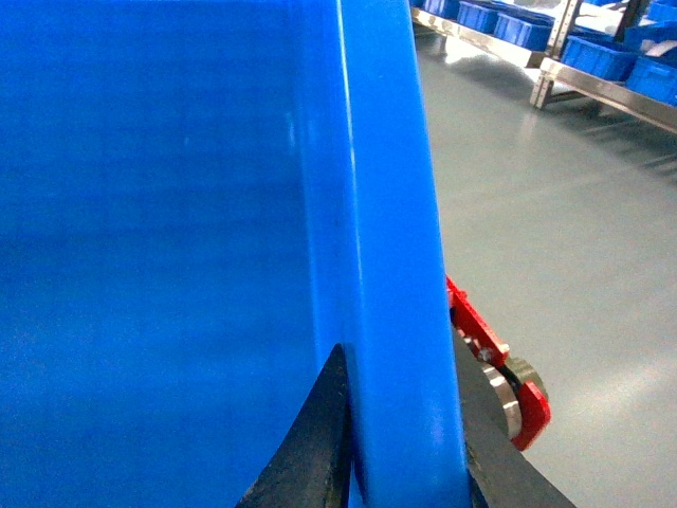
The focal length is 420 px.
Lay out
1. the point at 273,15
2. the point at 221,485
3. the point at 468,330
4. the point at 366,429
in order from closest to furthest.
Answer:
the point at 366,429 → the point at 221,485 → the point at 273,15 → the point at 468,330

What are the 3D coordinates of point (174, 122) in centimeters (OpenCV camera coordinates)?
(-9.6, -7.9, 23.7)

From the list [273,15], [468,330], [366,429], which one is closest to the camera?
[366,429]

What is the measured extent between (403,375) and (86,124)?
9.62 inches

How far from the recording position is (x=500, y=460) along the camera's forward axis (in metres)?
0.063

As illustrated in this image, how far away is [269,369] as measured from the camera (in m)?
0.215

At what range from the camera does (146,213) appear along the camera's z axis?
227 mm

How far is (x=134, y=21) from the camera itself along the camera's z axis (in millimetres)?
239

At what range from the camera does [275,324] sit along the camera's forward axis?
0.222m

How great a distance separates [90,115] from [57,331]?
0.386 feet

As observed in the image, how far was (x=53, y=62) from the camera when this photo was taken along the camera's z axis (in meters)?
0.231

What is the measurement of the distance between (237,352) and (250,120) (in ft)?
0.417

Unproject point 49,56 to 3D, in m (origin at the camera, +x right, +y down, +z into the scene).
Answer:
(-0.161, -0.113, 0.230)

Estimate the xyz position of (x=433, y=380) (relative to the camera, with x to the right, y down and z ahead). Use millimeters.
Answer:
(13, 18, 67)

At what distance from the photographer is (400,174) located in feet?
0.236

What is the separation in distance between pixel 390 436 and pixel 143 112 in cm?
23.7

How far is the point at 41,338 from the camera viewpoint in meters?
0.212

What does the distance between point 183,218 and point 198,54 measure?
97 millimetres

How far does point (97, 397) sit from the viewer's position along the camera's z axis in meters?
0.205

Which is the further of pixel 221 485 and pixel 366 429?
pixel 221 485

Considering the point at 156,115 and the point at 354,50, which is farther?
the point at 156,115

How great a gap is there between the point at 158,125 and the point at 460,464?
23.7 cm

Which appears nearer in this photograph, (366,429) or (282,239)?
(366,429)
